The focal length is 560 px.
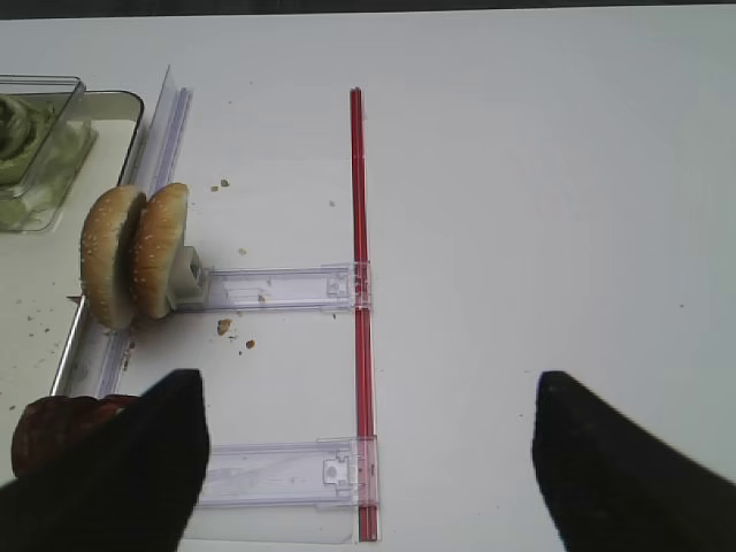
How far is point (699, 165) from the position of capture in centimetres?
48.1

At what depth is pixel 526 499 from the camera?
322 millimetres

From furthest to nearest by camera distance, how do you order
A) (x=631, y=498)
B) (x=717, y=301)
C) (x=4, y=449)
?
1. (x=717, y=301)
2. (x=4, y=449)
3. (x=631, y=498)

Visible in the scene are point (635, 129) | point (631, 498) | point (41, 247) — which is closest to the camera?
point (631, 498)

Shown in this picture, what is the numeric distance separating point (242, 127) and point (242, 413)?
0.894ft

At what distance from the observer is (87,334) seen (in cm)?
38.3

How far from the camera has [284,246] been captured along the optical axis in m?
0.431

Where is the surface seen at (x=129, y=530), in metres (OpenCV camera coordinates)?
(-0.037, 0.041, 0.086)

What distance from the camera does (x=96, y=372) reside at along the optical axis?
1.208ft

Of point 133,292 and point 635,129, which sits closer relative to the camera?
point 133,292

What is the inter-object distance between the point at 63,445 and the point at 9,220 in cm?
23.1

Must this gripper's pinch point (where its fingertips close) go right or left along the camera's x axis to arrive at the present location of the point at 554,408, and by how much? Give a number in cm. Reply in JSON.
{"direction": "right", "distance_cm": 3.5}

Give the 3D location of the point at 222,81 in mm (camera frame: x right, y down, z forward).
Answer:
(-146, -174, 554)

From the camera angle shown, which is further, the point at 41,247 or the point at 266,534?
the point at 41,247

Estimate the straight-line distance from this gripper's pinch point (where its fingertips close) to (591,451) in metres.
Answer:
0.045

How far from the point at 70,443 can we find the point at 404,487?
0.178 m

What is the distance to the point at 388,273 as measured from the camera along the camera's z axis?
415 millimetres

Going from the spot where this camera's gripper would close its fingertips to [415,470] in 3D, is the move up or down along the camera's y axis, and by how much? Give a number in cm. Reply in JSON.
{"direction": "down", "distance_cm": 9.2}

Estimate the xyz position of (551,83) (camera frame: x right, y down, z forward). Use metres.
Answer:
(0.175, -0.170, 0.548)

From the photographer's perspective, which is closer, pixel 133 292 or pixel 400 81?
pixel 133 292

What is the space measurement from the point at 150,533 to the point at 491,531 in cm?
26.3

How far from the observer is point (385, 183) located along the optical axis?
47.1 centimetres

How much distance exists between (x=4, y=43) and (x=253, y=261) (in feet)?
1.350

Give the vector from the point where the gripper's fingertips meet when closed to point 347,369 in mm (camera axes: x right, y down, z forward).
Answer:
(-15, 40, 250)

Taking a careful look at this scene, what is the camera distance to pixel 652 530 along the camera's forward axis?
7.3 cm

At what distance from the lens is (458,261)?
16.61 inches

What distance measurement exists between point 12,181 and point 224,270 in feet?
0.632
